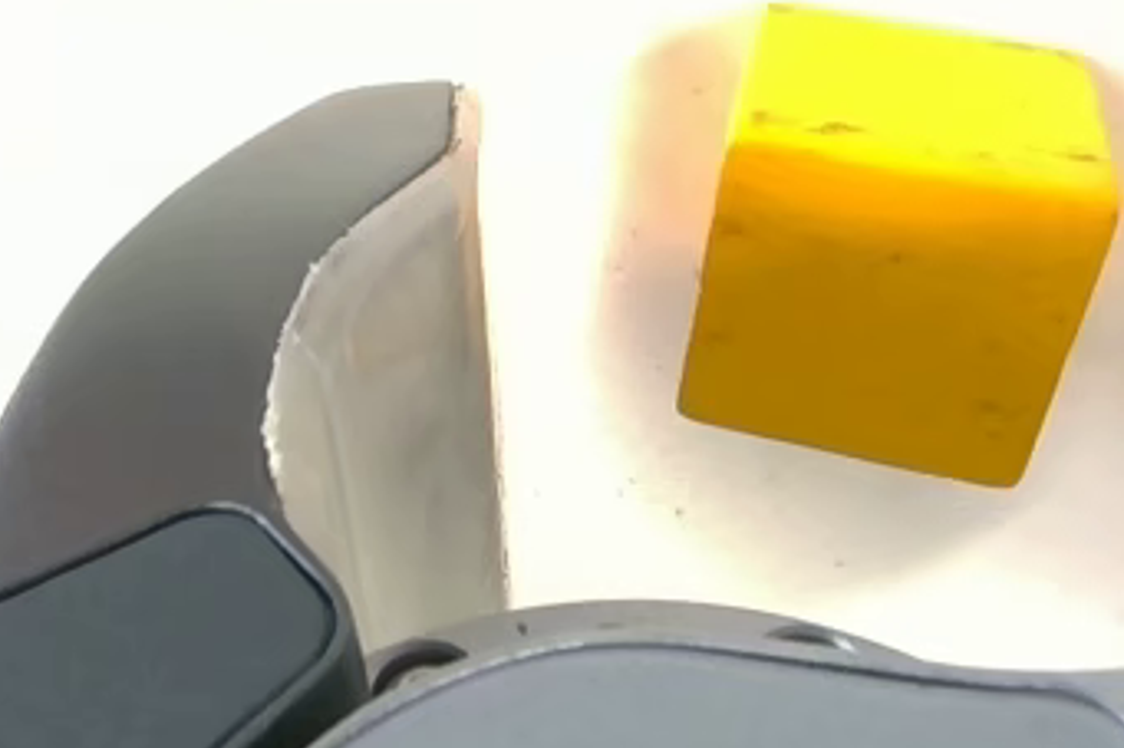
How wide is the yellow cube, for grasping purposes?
41 mm
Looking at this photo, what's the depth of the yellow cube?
141 mm
